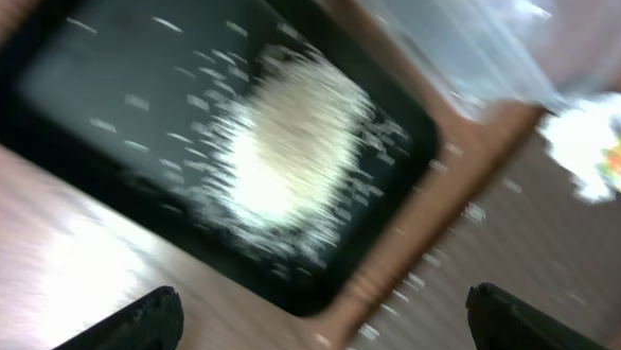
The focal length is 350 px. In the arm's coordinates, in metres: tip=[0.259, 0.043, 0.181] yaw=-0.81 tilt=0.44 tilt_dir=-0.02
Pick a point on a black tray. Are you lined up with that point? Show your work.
Black tray: pixel (42, 104)
Where the gripper would land: (246, 188)
Offset right in the picture ≈ -0.132 m
Offset up in the picture ≈ 0.062 m
Picture right, in the arm's axes = (cos(yaw), sin(yaw)) = (cos(-0.81), sin(-0.81)) = (0.689, -0.724)
Picture up, in the arm's axes = (-sin(yaw), cos(yaw)) = (0.724, 0.689)
Move = offset right · picture right + offset up · picture up = -0.132 · (0.689, -0.724) + 0.062 · (0.724, 0.689) = (-0.046, 0.138) m
New position = tip + move = (0.259, 0.043) + (-0.046, 0.138) = (0.213, 0.181) m
Distance to move = √((-0.046)² + 0.138²) = 0.145 m
Lined up (within 0.02 m)? 0.145 ≥ 0.02, so no
